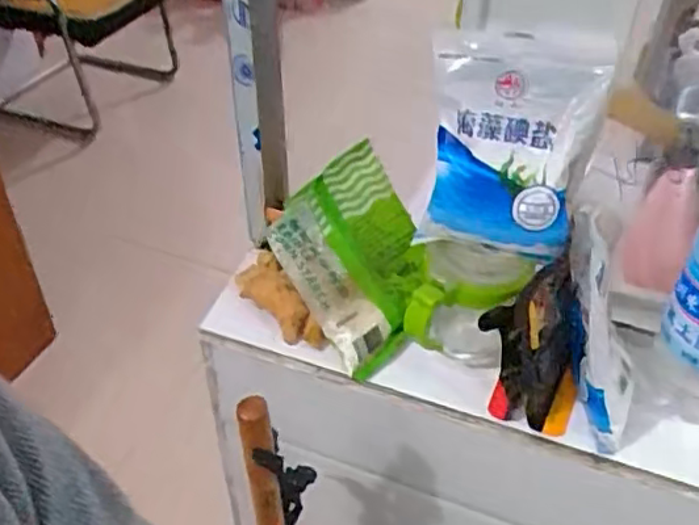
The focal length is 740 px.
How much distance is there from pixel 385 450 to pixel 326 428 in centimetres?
5.4

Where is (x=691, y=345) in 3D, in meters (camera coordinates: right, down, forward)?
(0.235, 0.057, 0.510)

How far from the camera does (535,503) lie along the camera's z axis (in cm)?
59.6

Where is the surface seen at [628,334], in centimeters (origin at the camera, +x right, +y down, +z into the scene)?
(22.9, 5.9, 60.8)

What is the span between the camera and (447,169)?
1.686ft

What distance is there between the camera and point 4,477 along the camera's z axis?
0.241m

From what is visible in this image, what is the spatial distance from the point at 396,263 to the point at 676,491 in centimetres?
26.8

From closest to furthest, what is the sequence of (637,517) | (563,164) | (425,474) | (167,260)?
(563,164), (637,517), (425,474), (167,260)

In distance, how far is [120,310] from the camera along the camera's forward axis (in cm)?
235.7

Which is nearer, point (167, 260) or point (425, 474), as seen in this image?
point (425, 474)

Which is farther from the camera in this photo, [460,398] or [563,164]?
[460,398]

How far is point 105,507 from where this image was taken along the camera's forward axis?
0.293 metres

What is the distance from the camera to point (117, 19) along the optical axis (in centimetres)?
255.3

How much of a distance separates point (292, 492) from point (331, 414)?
71 millimetres

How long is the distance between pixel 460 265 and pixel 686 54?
45.10 inches

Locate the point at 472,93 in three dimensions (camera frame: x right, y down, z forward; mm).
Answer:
(82, -113, 498)

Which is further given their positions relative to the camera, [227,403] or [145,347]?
[145,347]

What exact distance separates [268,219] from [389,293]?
0.146m

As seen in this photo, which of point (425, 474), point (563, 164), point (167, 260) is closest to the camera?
point (563, 164)

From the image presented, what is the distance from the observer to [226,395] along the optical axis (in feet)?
2.210

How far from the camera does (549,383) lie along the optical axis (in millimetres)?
544

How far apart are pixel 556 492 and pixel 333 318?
0.220m

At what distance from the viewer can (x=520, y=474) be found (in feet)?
1.897
